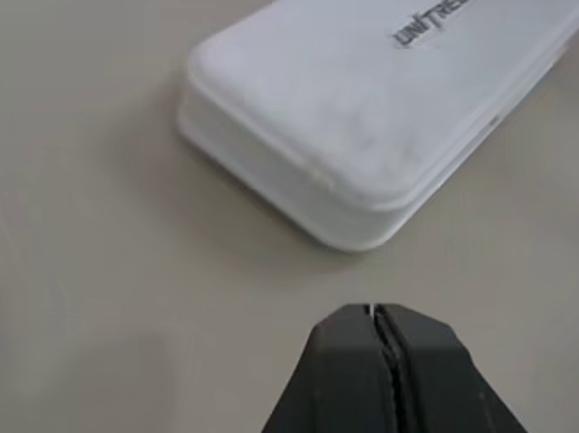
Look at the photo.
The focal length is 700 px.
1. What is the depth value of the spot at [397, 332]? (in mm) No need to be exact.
79
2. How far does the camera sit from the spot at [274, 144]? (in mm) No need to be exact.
175
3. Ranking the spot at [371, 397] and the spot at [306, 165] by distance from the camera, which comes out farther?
spot at [306, 165]
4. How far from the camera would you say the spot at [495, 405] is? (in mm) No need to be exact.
68
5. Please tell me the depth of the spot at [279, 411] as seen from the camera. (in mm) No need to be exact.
70
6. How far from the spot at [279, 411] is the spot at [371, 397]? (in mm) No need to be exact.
10
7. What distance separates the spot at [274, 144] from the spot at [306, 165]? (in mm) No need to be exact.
10
